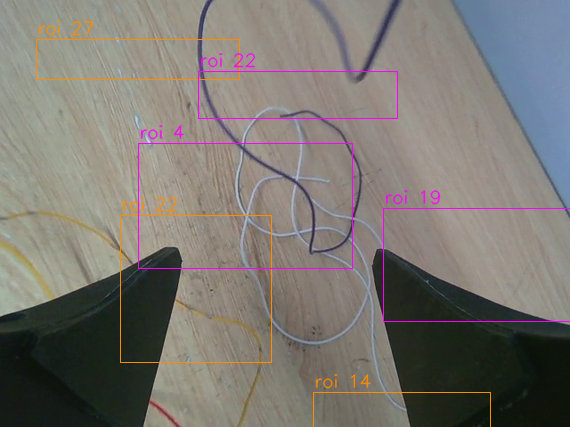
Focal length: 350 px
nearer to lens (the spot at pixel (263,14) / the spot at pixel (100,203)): spot at pixel (100,203)
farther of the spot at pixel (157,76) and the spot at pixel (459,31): spot at pixel (459,31)
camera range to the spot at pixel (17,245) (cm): 19.5
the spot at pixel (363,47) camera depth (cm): 34.4
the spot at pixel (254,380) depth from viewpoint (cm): 22.6
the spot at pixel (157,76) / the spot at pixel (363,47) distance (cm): 20.4
